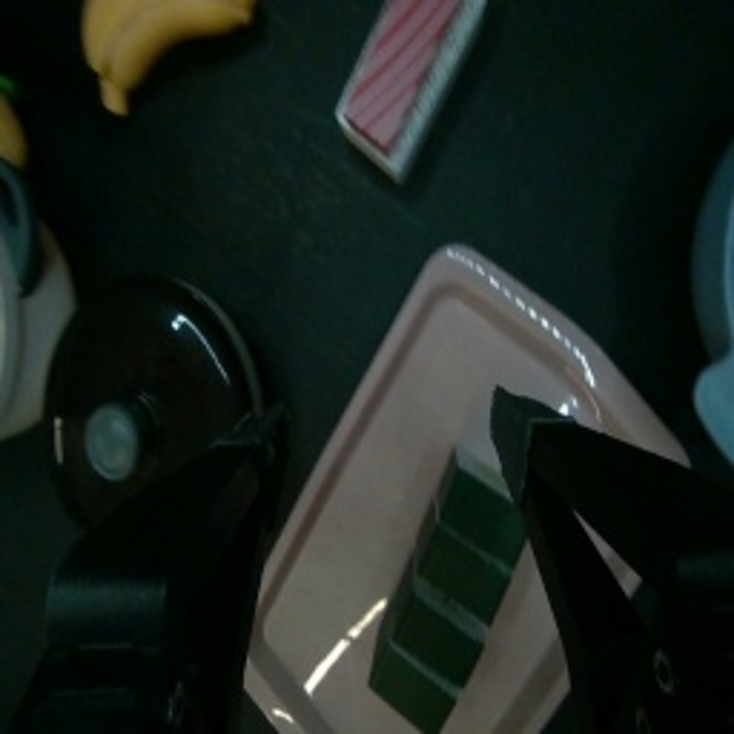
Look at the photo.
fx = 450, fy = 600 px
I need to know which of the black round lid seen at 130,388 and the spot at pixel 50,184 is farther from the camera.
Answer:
spot at pixel 50,184
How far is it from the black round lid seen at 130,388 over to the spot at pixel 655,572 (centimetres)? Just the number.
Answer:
20.6
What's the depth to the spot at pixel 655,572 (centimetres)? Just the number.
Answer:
7.5
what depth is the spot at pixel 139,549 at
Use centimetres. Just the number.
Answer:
7.5
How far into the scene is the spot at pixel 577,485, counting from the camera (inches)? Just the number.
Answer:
3.9
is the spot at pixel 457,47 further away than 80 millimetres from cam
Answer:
Yes.
